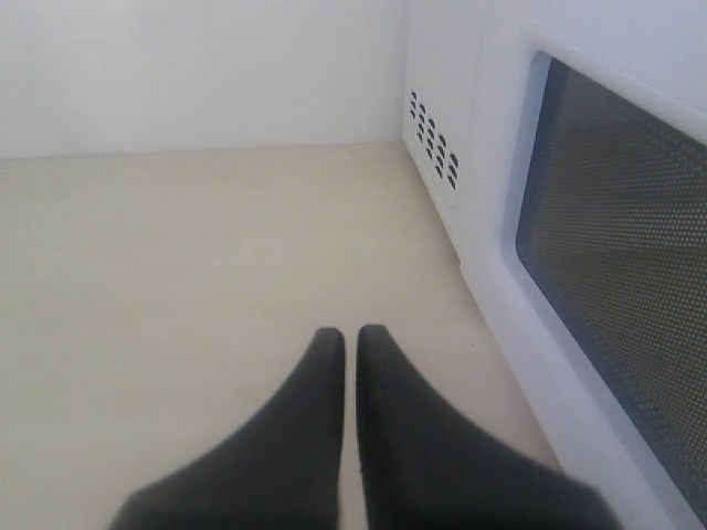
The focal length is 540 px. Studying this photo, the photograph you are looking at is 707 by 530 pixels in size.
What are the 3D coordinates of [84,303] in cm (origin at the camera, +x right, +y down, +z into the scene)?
(-20.3, 4.8, 41.6)

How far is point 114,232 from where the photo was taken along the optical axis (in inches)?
19.62

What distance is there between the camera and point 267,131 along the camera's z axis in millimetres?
638

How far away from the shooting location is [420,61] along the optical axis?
0.543 meters

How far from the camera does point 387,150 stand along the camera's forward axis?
2.150ft

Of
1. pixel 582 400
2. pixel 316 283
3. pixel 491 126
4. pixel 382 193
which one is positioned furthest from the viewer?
pixel 382 193

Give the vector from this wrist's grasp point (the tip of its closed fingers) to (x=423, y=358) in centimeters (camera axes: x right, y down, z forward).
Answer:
(4.8, 4.9, 25.3)

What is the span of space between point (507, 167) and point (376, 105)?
0.329 meters

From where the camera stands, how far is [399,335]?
1.283ft

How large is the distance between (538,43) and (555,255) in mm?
114

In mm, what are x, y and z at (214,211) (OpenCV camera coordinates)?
(-134, -29, 533)

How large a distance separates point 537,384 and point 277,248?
246 millimetres

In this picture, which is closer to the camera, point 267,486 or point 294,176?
point 267,486

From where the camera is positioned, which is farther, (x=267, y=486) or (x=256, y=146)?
(x=256, y=146)

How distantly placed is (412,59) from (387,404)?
1.779ft

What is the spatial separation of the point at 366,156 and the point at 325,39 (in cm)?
13.7

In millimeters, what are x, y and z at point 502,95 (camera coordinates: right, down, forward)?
(92, -88, 333)

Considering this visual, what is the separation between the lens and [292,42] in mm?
581

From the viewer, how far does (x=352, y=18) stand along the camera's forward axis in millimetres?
575

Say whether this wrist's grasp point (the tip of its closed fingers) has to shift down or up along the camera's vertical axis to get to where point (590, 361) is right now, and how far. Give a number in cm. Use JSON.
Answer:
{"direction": "down", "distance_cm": 3.0}

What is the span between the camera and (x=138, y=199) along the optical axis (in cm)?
54.9

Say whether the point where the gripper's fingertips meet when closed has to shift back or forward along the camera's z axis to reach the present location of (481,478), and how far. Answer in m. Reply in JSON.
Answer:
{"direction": "back", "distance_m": 0.060}

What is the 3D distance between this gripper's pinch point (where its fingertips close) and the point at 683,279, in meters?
0.154

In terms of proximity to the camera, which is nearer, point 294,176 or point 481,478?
point 481,478

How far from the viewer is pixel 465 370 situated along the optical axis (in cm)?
36.3

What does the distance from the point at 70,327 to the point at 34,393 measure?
2.38 inches

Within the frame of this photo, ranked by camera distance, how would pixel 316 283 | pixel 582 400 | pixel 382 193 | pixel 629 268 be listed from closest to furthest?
pixel 629 268
pixel 582 400
pixel 316 283
pixel 382 193
